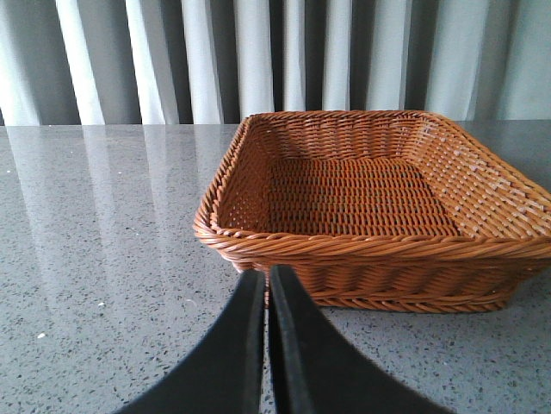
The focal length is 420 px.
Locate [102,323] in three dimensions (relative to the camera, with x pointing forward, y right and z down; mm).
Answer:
(288, -118, 91)

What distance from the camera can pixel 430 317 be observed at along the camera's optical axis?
28.5 centimetres

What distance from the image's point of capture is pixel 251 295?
95mm

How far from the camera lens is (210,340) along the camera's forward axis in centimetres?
7.6

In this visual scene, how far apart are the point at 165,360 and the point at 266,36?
593 mm

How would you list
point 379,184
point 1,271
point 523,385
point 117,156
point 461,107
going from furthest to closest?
1. point 461,107
2. point 117,156
3. point 379,184
4. point 1,271
5. point 523,385

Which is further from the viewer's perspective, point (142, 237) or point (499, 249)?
point (142, 237)

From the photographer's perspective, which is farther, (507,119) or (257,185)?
(507,119)

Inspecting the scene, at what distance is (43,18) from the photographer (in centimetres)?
75.8

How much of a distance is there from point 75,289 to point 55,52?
61.2cm

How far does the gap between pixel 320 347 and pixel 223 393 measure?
0.02m

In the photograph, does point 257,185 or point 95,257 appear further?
point 257,185

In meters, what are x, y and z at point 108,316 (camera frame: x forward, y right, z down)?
(0.294, -0.116, 0.089)

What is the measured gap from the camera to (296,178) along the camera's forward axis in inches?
19.09

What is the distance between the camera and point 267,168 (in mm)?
498

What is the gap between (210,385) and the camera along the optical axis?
6.3 centimetres

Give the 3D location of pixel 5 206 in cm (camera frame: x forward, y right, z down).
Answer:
(46.9, -29.8, 2.1)

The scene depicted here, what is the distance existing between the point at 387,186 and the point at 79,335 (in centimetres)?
32.3

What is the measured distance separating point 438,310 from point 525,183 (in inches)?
4.85

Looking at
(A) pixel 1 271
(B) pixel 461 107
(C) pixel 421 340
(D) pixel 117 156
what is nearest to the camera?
(C) pixel 421 340

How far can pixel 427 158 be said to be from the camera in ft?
1.60

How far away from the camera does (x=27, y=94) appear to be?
0.77 meters

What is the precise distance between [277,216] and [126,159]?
30.2 centimetres
